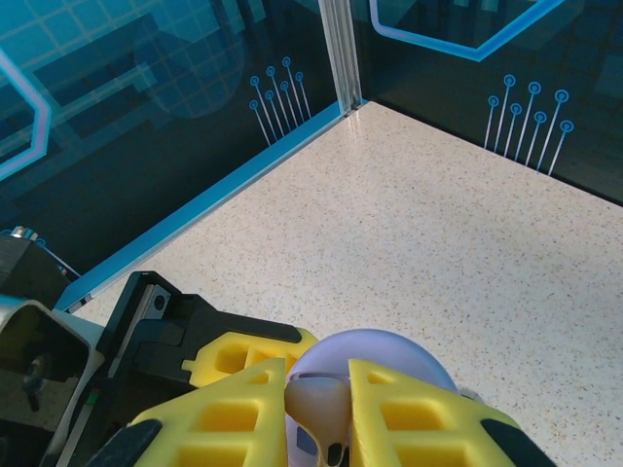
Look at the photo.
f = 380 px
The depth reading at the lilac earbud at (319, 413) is 7.7cm.
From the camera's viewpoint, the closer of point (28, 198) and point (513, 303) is point (513, 303).
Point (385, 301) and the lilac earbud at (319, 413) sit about 43.8cm from each other.
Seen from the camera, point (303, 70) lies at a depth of 74.2cm.
